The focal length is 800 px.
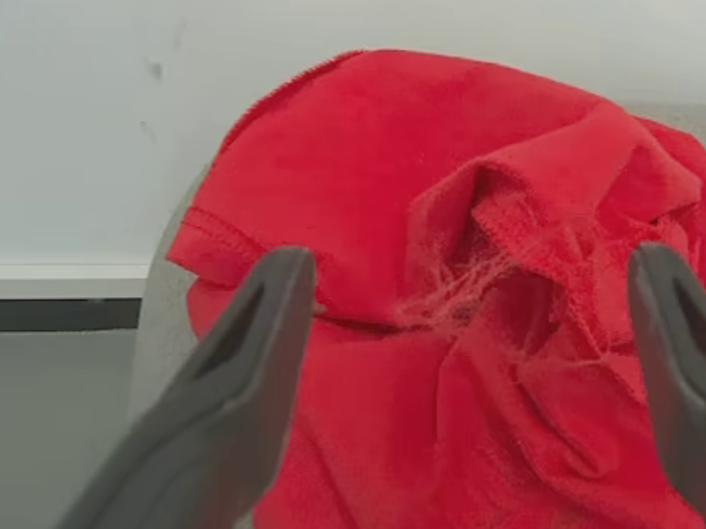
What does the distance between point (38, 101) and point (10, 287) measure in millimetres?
171

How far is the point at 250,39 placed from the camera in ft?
1.724

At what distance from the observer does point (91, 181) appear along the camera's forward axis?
0.611 metres

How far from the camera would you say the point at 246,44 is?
1.730 feet

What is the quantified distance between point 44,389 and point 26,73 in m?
0.231

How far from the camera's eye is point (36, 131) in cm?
58.1

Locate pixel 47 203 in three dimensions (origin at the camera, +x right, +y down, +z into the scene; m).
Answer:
(-0.219, -0.046, 0.625)

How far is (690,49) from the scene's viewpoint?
51.6 centimetres

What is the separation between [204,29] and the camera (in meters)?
0.522

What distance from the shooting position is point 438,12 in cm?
50.6

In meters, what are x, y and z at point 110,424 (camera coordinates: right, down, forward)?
(-0.173, 0.116, 0.618)

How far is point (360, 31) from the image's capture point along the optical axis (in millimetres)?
518

